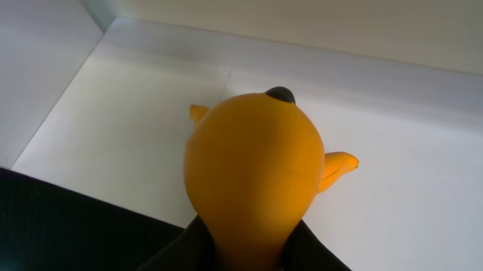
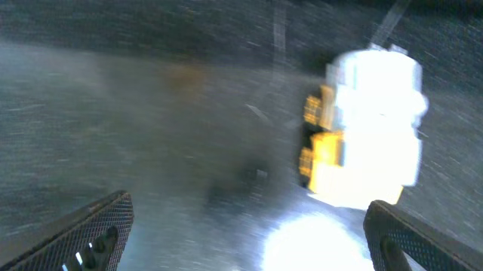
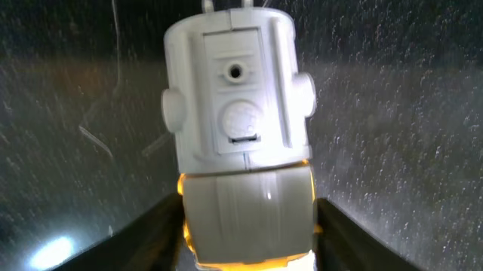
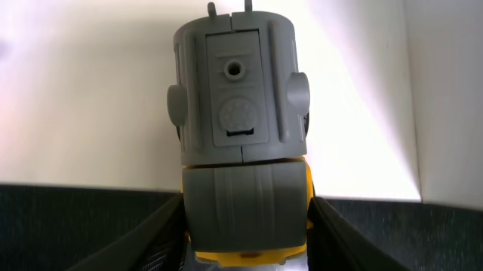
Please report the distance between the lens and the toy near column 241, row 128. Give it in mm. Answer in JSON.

{"result_mm": 77}

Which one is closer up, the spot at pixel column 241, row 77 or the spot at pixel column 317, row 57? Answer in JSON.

{"result": "spot at pixel column 241, row 77"}

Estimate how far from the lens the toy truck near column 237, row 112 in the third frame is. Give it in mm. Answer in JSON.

{"result_mm": 74}

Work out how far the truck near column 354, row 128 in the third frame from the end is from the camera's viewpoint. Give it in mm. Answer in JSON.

{"result_mm": 146}

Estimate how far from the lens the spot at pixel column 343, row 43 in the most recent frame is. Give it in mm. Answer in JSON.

{"result_mm": 155}

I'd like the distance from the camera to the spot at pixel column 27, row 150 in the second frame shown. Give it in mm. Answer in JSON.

{"result_mm": 224}

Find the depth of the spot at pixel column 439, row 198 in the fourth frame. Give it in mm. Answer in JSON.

{"result_mm": 129}

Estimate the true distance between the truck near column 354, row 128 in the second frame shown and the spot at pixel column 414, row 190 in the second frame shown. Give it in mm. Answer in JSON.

{"result_mm": 107}

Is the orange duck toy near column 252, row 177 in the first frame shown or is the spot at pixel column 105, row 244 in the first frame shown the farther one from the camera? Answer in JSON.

{"result": "spot at pixel column 105, row 244 in the first frame shown"}

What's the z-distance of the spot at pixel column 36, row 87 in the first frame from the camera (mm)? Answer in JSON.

{"result_mm": 224}

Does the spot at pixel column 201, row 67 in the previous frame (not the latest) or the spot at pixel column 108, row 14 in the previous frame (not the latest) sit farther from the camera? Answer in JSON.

{"result": "spot at pixel column 108, row 14 in the previous frame (not the latest)"}

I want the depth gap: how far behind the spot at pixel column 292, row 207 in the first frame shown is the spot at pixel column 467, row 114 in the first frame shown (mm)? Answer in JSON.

{"result_mm": 128}

